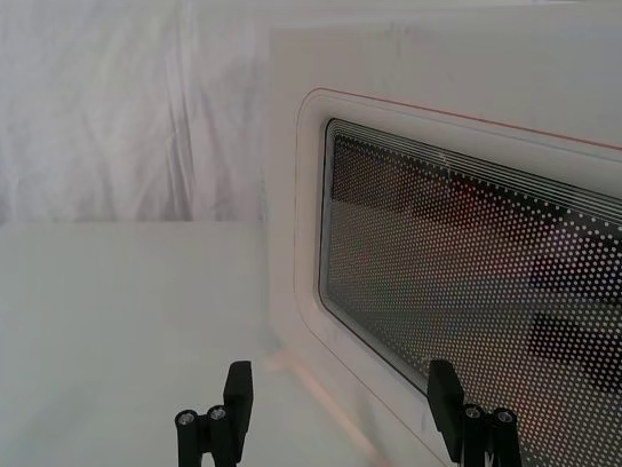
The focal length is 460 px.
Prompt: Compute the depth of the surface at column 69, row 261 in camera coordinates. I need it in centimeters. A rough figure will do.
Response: Depth: 51 cm.

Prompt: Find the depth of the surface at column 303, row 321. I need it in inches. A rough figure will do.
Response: The camera is 13 in from the surface at column 303, row 321.

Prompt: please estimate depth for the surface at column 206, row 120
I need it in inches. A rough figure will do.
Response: That's 25 in.

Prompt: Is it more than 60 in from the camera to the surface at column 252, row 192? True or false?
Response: False

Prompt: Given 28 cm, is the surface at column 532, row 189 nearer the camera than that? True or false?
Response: True

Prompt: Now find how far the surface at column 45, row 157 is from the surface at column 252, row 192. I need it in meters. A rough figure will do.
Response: They're about 0.29 m apart.

